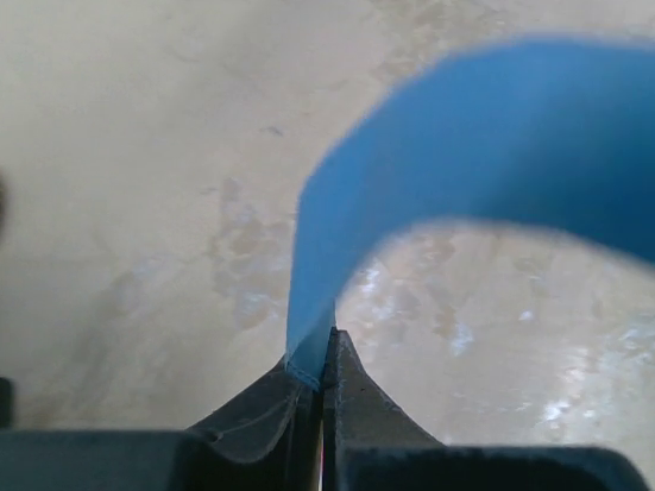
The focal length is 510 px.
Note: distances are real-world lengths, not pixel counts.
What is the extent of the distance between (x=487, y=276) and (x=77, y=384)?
0.268m

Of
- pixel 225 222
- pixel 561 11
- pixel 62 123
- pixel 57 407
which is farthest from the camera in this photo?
pixel 561 11

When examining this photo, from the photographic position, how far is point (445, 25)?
45.2 centimetres

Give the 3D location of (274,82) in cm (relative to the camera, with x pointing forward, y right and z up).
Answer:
(42.3, -4.3, 13.3)

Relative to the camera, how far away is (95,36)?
452 millimetres

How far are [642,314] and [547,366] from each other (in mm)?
78

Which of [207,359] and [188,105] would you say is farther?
[188,105]

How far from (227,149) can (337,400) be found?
32.6cm

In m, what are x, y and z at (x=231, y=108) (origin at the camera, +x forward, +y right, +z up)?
(0.411, -0.076, 0.108)

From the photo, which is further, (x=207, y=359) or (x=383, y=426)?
(x=207, y=359)

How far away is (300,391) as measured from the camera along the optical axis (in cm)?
9.7

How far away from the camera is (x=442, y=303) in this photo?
1.088 feet

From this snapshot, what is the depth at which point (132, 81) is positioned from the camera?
42.6 centimetres

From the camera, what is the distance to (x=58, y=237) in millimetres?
360

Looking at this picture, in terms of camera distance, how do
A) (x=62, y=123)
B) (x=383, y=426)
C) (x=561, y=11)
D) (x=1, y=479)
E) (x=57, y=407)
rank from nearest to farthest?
(x=1, y=479) < (x=383, y=426) < (x=57, y=407) < (x=62, y=123) < (x=561, y=11)

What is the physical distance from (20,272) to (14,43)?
0.734ft

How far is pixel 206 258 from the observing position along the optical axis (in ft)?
1.149

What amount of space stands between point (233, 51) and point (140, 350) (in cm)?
26.1

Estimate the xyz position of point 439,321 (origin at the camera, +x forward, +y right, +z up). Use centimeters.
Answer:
(32.6, 7.2, -4.9)

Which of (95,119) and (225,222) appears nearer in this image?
(225,222)

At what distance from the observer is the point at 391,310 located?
330mm

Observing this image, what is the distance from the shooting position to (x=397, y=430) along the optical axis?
7.7cm

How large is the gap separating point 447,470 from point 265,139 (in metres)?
0.381
